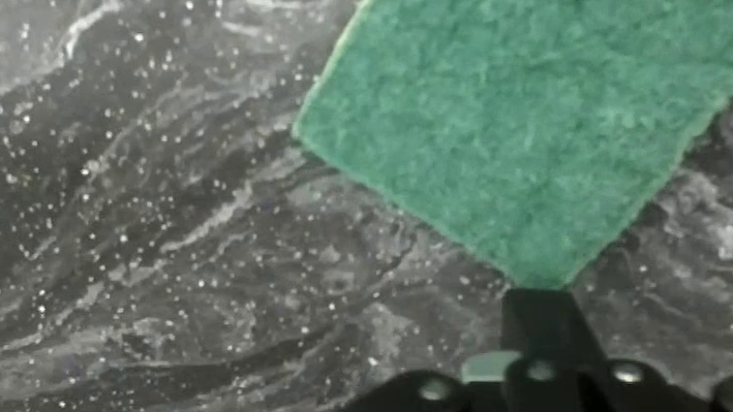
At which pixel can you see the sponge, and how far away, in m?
(543, 82), 0.160 m

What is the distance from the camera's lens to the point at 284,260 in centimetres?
19.5

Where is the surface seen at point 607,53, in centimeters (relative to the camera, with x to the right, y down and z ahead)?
(5.0, -3.2, 15.6)

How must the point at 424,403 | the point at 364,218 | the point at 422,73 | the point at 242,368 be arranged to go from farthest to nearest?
1. the point at 242,368
2. the point at 364,218
3. the point at 422,73
4. the point at 424,403

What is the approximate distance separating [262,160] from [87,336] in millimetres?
79

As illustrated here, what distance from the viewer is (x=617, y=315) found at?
0.596 ft

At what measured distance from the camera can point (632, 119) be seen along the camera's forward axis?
0.523 ft

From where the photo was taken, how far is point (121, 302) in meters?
0.211

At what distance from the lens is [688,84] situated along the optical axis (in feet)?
0.509

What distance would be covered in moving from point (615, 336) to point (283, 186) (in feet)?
0.295

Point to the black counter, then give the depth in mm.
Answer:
(6, 287), 218 mm

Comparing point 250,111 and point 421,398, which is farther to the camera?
point 250,111

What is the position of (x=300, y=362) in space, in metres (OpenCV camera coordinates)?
(-0.018, 0.043, 0.207)

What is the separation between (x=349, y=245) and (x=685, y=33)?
9.0 centimetres

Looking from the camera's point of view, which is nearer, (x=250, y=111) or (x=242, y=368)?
(x=250, y=111)

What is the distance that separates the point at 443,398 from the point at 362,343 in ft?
0.279

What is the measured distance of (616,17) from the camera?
6.03 inches

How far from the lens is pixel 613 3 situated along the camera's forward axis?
152 mm

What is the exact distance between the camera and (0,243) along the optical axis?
212 millimetres
